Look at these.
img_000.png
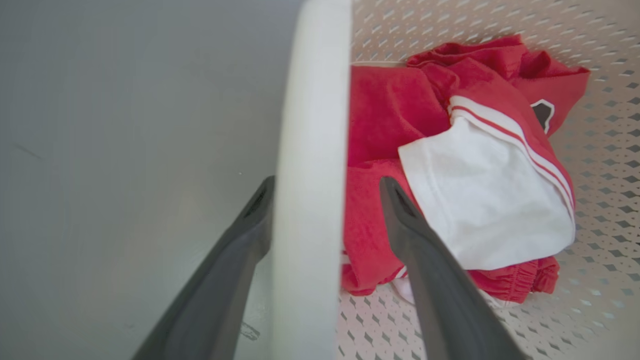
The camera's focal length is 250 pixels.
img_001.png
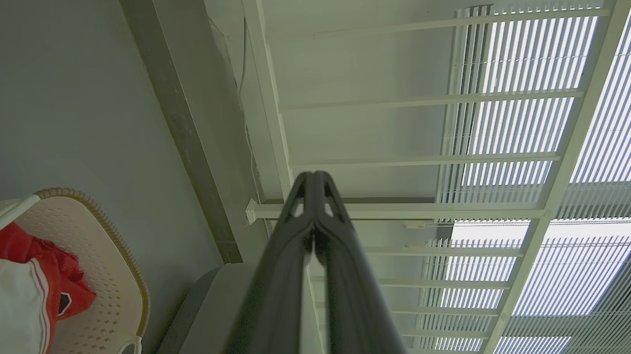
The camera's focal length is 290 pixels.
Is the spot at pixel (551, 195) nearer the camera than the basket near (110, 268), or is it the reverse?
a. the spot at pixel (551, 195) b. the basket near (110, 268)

b

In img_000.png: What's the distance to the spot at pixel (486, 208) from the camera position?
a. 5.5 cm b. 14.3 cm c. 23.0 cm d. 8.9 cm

b

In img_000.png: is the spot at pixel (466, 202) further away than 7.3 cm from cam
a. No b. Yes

b

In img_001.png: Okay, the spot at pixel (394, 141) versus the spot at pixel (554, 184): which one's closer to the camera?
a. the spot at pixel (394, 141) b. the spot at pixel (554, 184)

b

